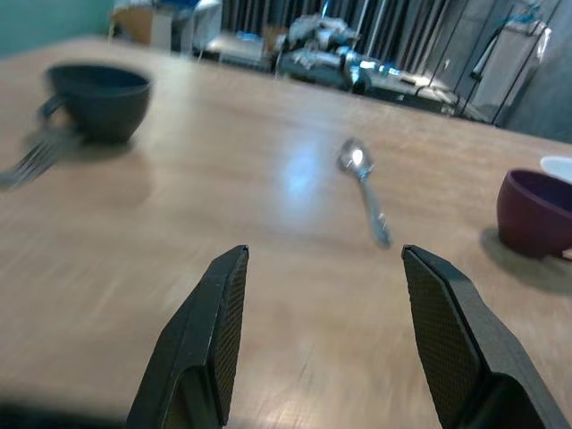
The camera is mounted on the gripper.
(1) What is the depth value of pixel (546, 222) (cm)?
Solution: The camera is 32.0cm from pixel (546, 222).
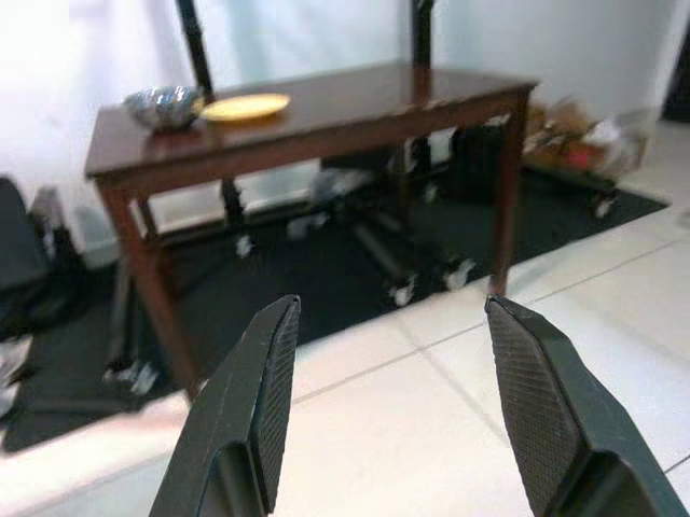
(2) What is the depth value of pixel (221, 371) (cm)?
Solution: The camera is 8.1cm from pixel (221, 371).
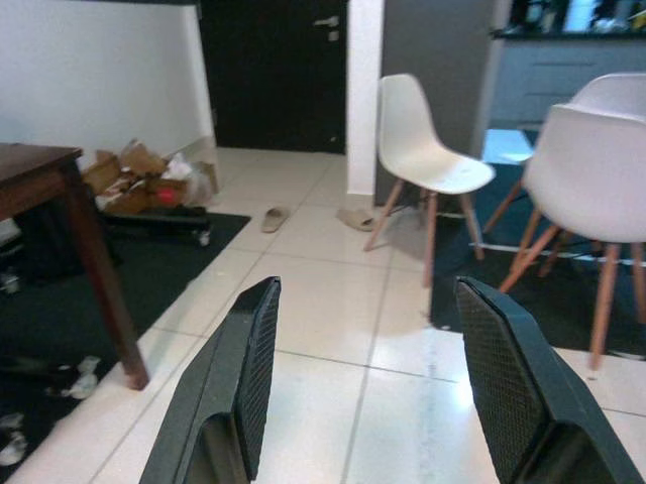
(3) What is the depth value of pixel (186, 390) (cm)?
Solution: The camera is 7.3cm from pixel (186, 390).
